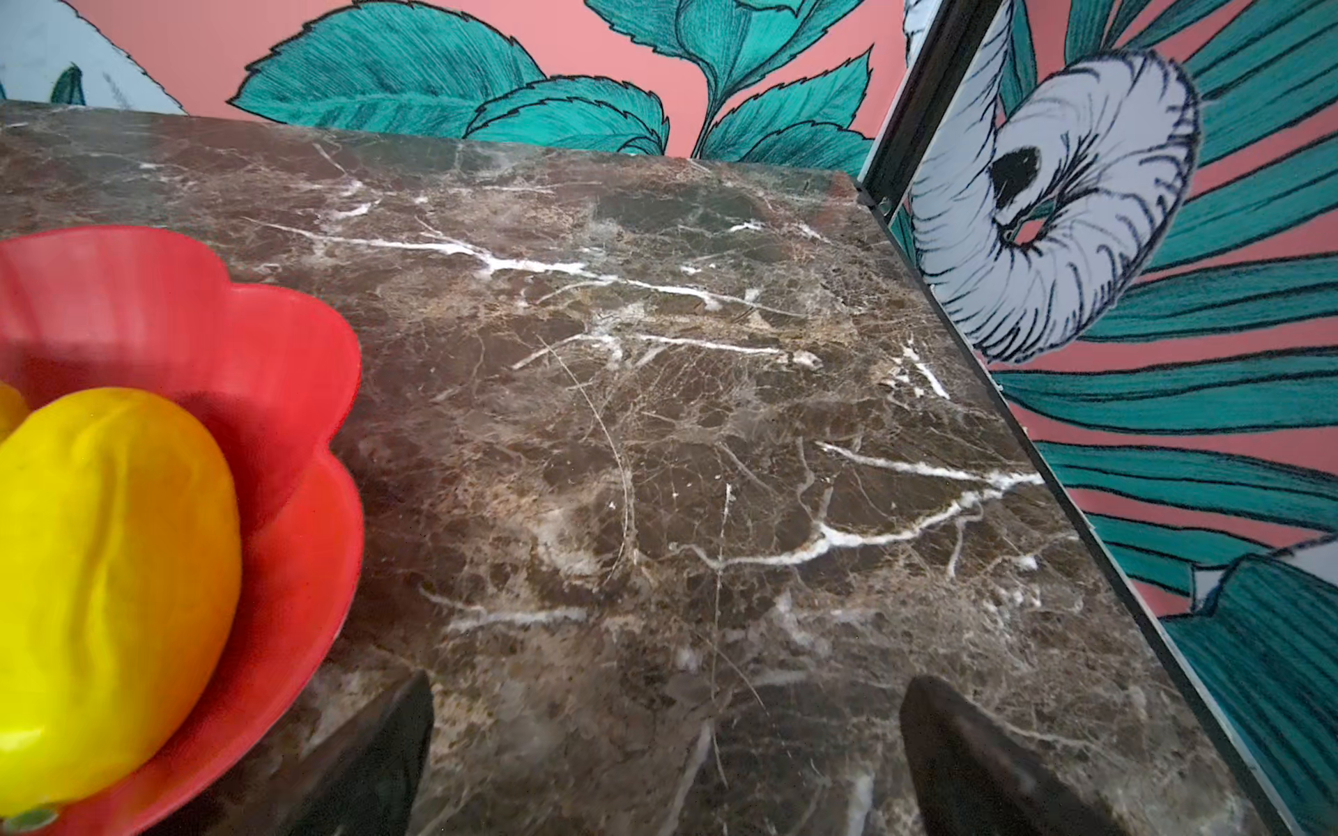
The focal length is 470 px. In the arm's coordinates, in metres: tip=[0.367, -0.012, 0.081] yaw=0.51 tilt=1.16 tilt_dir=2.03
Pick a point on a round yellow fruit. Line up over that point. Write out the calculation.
Round yellow fruit: at (118, 497)
Going straight down, the gripper lands at: (634, 749)
Gap right in the image ≈ -0.143 m
Gap up in the image ≈ 0.048 m
Image right, in the arm's axes = (cos(yaw), sin(yaw)) = (cos(0.51), sin(0.51)) = (0.873, 0.488)
Image up, in the arm's axes = (-sin(yaw), cos(yaw)) = (-0.488, 0.873)
Move = gap right × image right + gap up × image up = -0.143 × (0.873, 0.488) + 0.048 × (-0.488, 0.873) = (-0.148, -0.028) m
Goal = tip + move = (0.367, -0.012) + (-0.148, -0.028) = (0.219, -0.040) m
Length of the move = √((-0.148)² + (-0.028)²) = 0.151 m
Already lined up (within 0.02 m)? 0.151 ≥ 0.02, so no
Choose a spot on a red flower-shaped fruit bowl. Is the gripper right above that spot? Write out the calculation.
Red flower-shaped fruit bowl: at (122, 308)
Going straight down, the gripper lands at: (634, 749)
Gap right in the image ≈ -0.205 m
Gap up in the image ≈ 0.132 m
Image right, in the arm's axes = (cos(yaw), sin(yaw)) = (cos(0.51), sin(0.51)) = (0.873, 0.488)
Image up, in the arm's axes = (-sin(yaw), cos(yaw)) = (-0.488, 0.873)
Move = gap right × image right + gap up × image up = -0.205 × (0.873, 0.488) + 0.132 × (-0.488, 0.873) = (-0.243, 0.015) m
Goal = tip + move = (0.367, -0.012) + (-0.243, 0.015) = (0.124, 0.003) m
Length of the move = √((-0.243)² + 0.015²) = 0.243 m
Lined up (within 0.02 m)? 0.243 ≥ 0.02, so no
